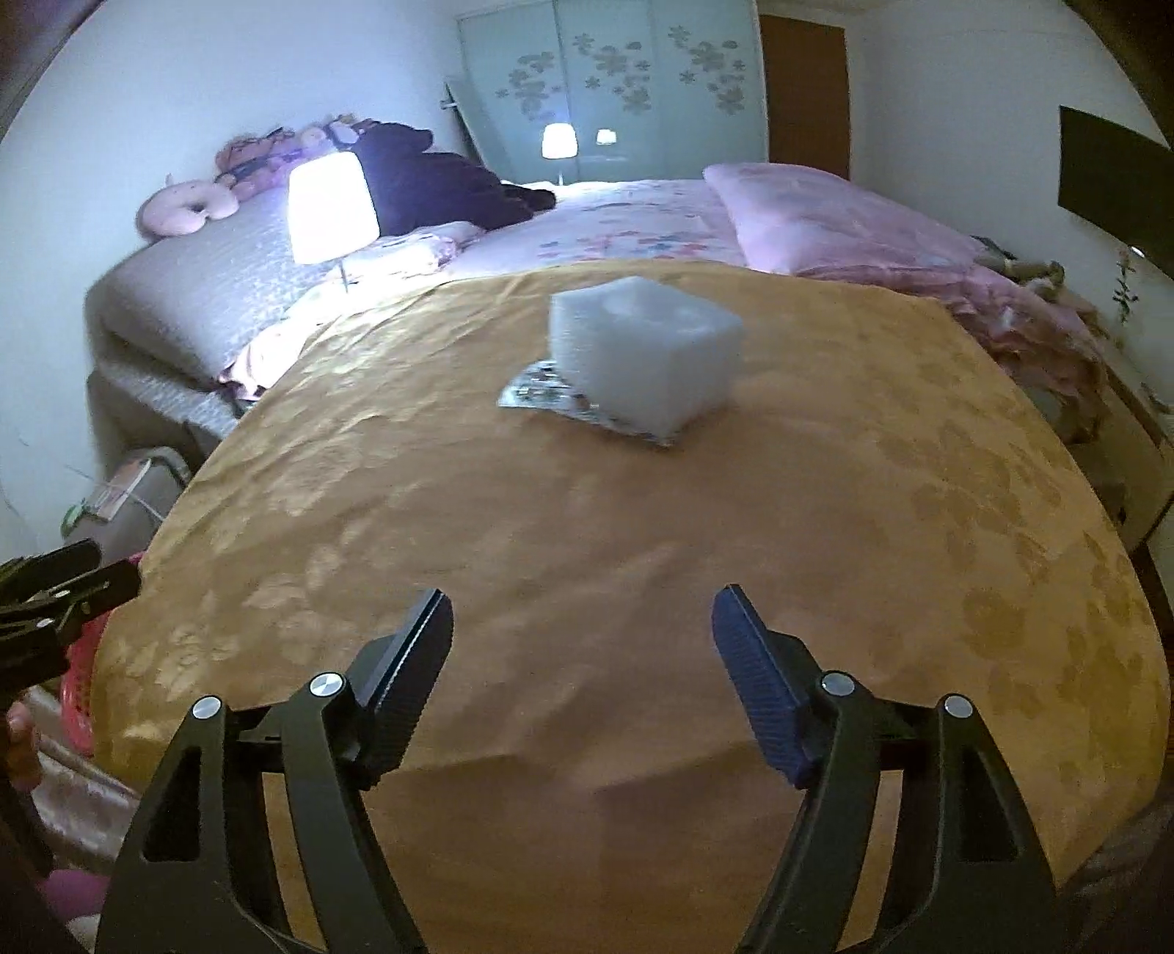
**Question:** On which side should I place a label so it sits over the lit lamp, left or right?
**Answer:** left

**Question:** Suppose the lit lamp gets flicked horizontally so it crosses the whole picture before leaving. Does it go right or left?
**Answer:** right

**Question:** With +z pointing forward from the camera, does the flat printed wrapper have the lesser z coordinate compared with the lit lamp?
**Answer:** yes

